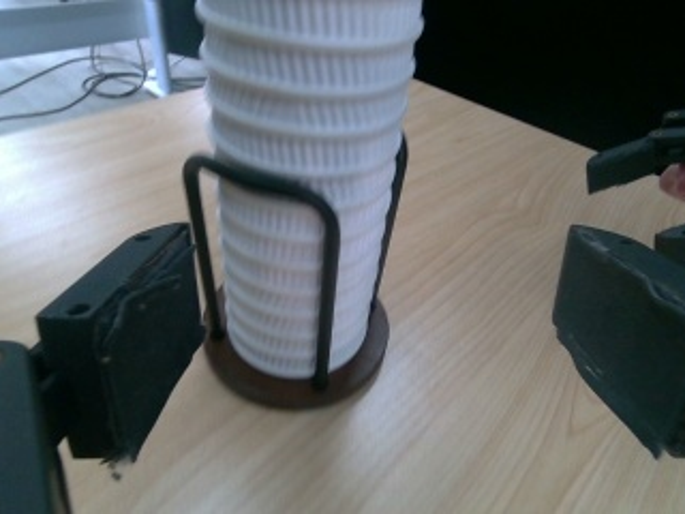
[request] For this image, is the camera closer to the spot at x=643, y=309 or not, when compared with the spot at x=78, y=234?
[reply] yes
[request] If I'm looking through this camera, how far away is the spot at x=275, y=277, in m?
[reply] 0.200
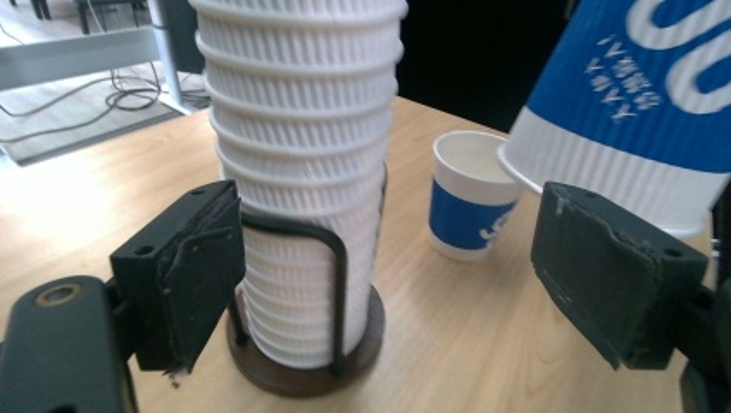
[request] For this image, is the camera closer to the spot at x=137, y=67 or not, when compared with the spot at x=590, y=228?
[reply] no
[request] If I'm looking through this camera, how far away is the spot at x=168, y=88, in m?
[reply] 2.029
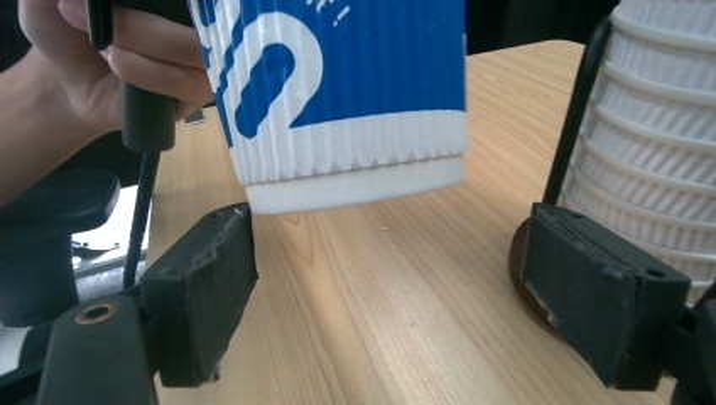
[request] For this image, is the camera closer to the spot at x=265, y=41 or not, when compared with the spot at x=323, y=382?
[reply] yes
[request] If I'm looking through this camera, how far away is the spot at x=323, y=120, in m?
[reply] 0.081
